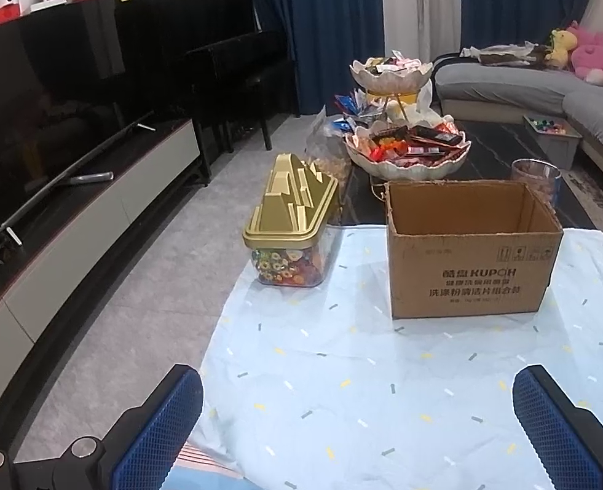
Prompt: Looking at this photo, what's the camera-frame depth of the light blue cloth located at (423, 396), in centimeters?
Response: From the viewpoint of this photo, the light blue cloth located at (423, 396) is 42.2 centimeters away.

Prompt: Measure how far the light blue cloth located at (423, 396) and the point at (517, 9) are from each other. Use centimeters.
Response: A string stretched from the light blue cloth located at (423, 396) to the point at (517, 9) would measure 291.0 centimeters.

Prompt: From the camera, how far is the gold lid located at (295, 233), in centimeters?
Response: The gold lid located at (295, 233) lies at roughly 57.2 centimeters from the camera.

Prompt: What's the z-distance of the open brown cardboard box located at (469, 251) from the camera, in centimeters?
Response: The depth at the open brown cardboard box located at (469, 251) is 43.8 centimeters.

